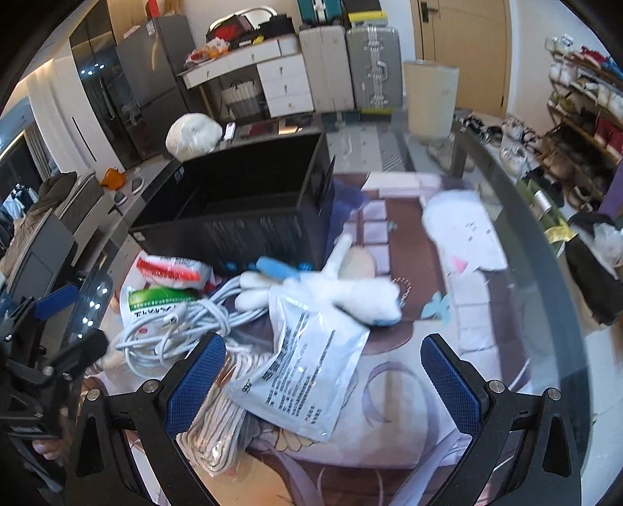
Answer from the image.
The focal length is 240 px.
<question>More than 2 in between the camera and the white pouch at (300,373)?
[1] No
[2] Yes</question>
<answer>2</answer>
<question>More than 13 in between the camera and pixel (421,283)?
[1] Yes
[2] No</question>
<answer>2</answer>
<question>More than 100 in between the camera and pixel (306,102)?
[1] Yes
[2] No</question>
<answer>2</answer>
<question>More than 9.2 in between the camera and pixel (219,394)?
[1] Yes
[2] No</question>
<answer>2</answer>
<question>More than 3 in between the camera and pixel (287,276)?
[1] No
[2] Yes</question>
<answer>2</answer>
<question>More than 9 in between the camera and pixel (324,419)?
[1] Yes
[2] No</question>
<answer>2</answer>
